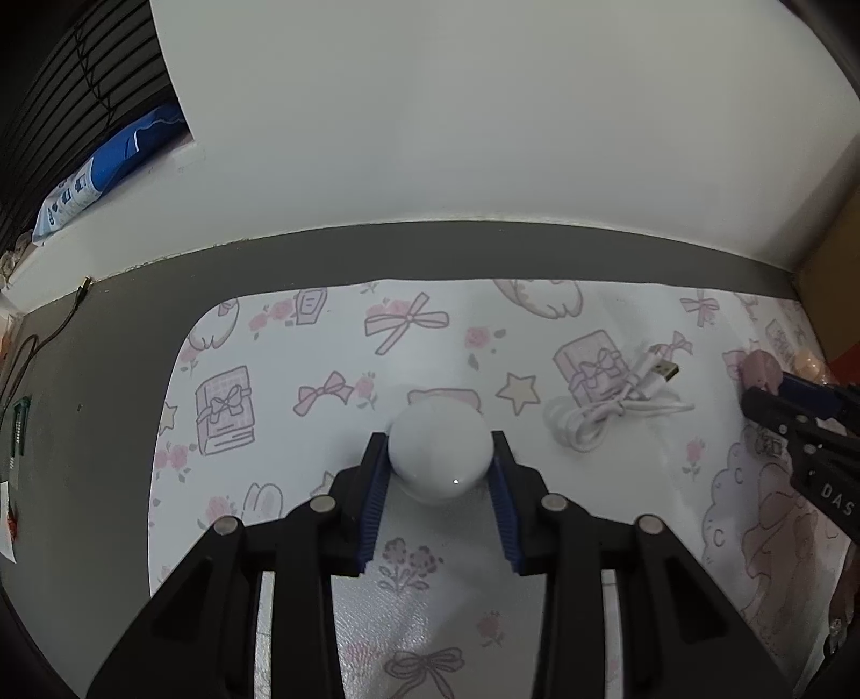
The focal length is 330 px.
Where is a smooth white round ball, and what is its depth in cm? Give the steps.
Position in the image: (437, 466)
Opposite edges: (397, 474), (482, 419)
Size in the image = √((482 − 397)² + (474 − 419)²) = 101 px
True size ≈ 3.5 cm
Distance from the camera = focal length × true size ÷ size in the image = 330 × 3.5 ÷ 101 = 11.4 cm
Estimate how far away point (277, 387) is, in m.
0.139
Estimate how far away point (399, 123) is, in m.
0.132
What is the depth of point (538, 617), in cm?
9.3
